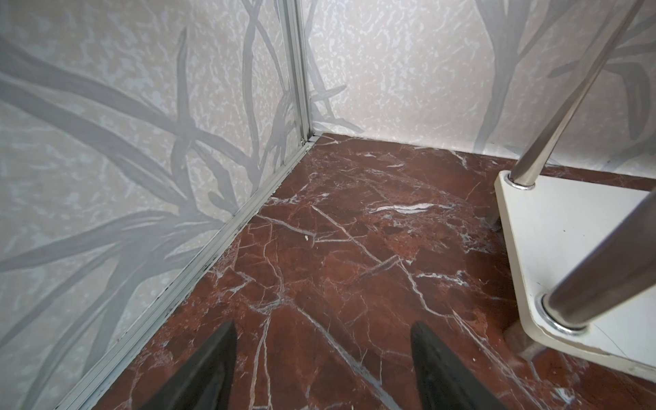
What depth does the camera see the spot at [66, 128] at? Approximately 217 millimeters.
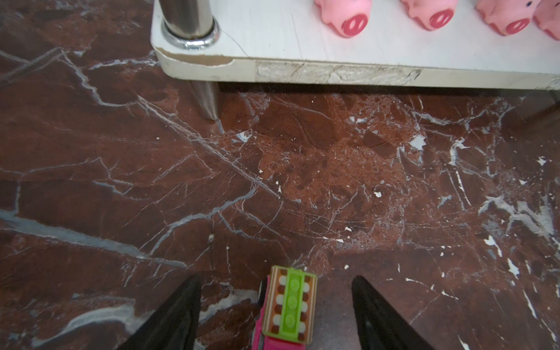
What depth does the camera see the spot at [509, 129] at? Approximately 234 millimeters.
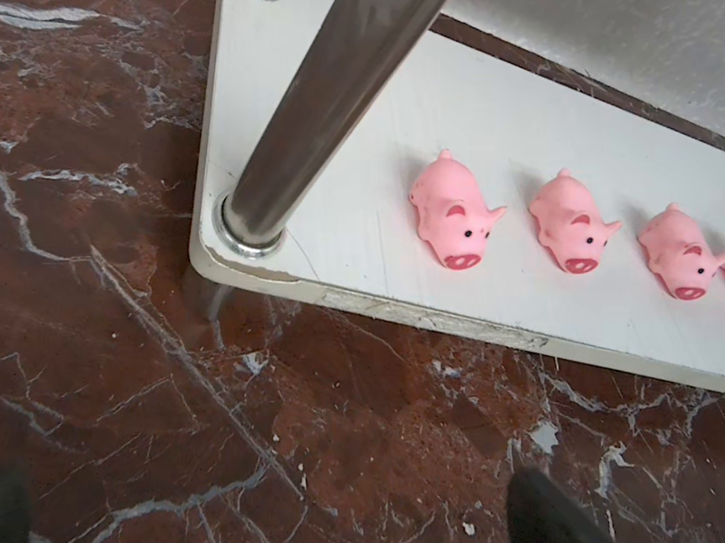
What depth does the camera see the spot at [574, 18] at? Approximately 605 millimeters.
